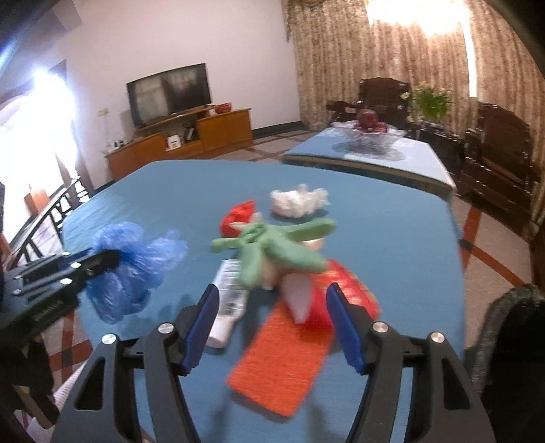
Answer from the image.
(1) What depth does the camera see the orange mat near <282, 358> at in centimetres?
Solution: approximately 15.4 cm
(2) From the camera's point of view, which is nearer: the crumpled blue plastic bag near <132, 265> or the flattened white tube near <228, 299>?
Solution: the crumpled blue plastic bag
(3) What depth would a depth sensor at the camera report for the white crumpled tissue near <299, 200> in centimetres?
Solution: approximately 33.8 cm
